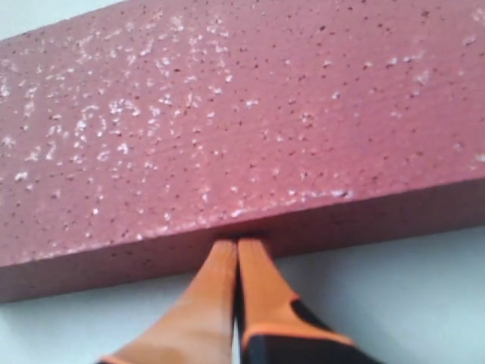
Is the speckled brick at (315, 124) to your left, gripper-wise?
no
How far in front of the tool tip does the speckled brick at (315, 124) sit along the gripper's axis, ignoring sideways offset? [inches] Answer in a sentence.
The approach-axis offset between the TCP and the speckled brick at (315, 124) is 0.6 in.
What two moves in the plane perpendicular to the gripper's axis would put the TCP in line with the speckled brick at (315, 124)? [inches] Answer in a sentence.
The in-plane displacement from the gripper axis to the speckled brick at (315, 124) amounts to 1.0 in right and 1.7 in up.
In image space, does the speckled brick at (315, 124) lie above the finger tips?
Yes.
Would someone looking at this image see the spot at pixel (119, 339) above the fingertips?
No.
